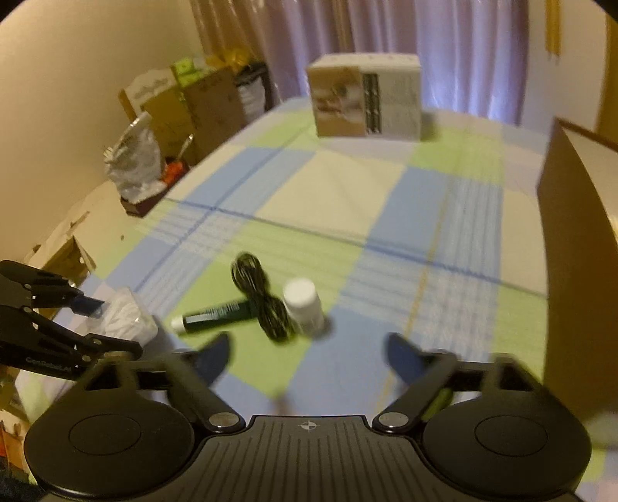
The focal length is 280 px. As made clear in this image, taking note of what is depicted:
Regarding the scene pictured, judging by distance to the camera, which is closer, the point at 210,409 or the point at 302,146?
the point at 210,409

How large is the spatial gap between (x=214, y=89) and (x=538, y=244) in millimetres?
1289

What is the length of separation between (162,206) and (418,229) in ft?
1.251

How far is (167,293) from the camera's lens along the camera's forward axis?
0.964 ft

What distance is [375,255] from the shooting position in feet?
0.933

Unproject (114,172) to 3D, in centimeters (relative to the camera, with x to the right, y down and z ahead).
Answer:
(-76.1, -37.5, 90.8)

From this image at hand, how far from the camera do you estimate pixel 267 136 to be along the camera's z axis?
519 millimetres

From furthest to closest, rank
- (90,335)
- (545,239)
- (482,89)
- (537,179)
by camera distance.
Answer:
(482,89)
(537,179)
(545,239)
(90,335)

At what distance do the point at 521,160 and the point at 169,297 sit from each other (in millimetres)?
554

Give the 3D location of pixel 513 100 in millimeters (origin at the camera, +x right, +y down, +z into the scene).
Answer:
(974, -794, 945)

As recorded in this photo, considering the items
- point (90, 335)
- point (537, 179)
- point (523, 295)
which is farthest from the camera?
point (537, 179)

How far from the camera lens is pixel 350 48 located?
110.5 centimetres

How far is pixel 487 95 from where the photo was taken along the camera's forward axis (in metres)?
1.011

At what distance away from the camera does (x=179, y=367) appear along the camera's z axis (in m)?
0.081

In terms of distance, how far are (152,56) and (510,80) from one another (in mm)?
1974

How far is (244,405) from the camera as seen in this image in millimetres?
201

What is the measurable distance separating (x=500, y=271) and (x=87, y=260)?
38.22 inches

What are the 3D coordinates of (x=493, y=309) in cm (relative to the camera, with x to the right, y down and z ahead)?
(16.5, 3.8, 21.9)

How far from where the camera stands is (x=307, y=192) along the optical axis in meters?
0.373

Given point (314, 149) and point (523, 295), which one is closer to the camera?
point (523, 295)

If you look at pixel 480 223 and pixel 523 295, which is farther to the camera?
pixel 480 223

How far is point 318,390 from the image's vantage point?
203mm

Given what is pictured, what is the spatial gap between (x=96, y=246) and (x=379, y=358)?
3.658ft
